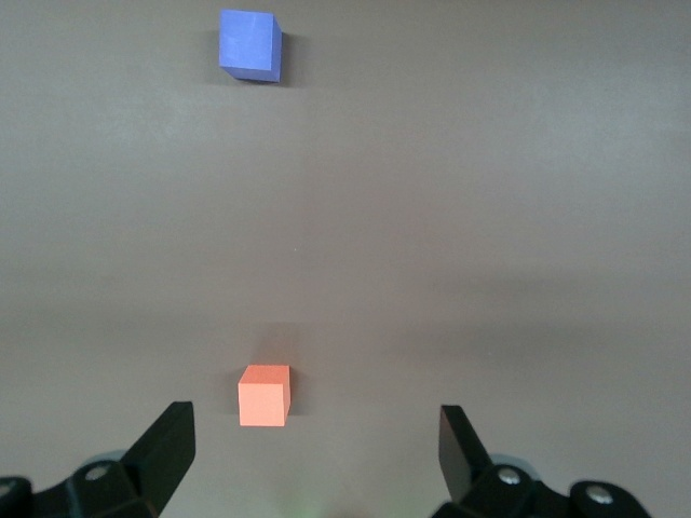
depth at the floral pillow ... Not in this picture
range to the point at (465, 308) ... 59.1cm
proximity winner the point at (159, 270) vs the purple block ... The purple block
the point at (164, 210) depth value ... 56.3cm
